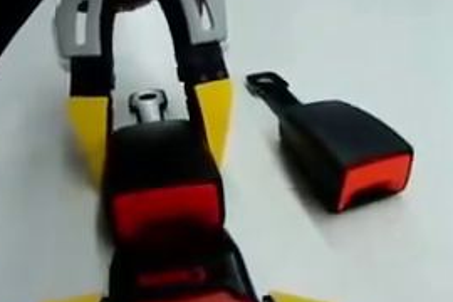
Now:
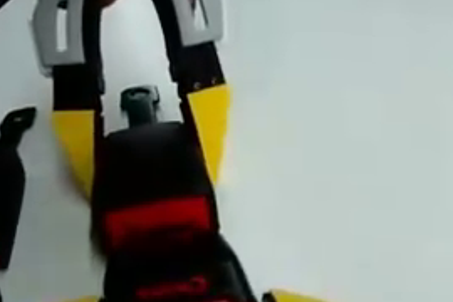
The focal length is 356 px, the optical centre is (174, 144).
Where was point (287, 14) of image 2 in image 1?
[346, 16]
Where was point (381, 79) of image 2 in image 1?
[446, 73]
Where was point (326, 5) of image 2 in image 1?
[373, 10]
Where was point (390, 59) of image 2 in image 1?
[445, 58]
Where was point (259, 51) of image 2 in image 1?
[342, 47]
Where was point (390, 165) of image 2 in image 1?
out of view
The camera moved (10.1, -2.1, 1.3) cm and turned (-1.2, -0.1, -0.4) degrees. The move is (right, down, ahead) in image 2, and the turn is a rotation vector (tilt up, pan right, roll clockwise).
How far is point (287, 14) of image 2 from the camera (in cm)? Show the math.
Same point in image 1: (346, 16)
Lens distortion: too large to triangulate
Depth by eye ≈ 43.0 cm
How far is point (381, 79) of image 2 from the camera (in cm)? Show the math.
Same point in image 1: (446, 73)
Lens distortion: too large to triangulate
Depth by eye ≈ 26.3 cm
